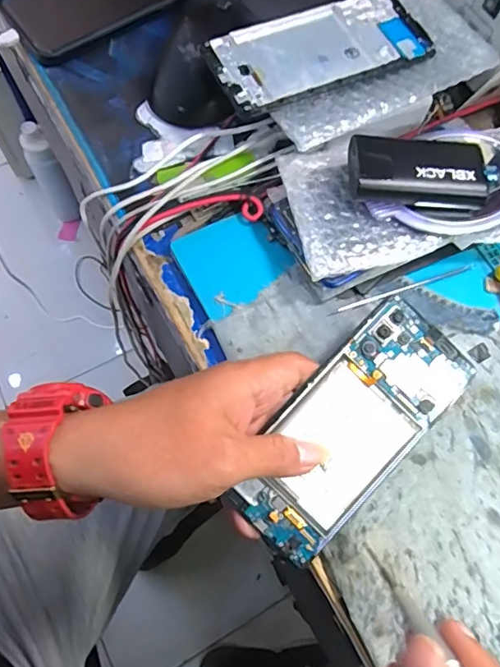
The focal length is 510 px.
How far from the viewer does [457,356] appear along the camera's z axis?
298mm

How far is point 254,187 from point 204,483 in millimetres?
216

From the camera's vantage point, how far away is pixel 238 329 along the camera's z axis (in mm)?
332

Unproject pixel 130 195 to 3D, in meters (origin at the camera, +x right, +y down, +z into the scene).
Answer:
(-0.086, -0.099, 0.369)

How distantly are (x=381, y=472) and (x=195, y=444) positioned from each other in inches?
4.50

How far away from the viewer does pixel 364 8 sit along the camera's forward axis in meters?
0.37

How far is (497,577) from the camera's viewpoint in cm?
28.6

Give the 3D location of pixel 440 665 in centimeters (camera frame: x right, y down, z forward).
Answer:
(7.3, 12.7, 19.2)

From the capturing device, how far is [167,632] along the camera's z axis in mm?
989

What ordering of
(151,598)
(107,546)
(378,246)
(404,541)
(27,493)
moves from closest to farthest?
(27,493) → (404,541) → (378,246) → (107,546) → (151,598)

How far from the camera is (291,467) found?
272 mm

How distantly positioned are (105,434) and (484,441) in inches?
8.99

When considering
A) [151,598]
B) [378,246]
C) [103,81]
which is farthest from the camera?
[151,598]

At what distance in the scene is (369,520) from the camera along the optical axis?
11.50 inches

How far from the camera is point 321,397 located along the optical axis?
0.29 meters

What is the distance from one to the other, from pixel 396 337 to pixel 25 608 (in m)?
0.40

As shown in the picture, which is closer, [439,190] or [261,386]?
[261,386]

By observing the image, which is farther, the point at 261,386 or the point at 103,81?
the point at 103,81

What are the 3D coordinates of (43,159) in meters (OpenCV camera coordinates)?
(-0.439, -0.371, 1.098)

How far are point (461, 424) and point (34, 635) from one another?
399 mm

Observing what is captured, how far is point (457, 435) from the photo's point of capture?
0.32 m

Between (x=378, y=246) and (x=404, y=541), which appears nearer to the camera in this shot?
(x=404, y=541)

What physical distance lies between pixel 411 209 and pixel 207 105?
182mm
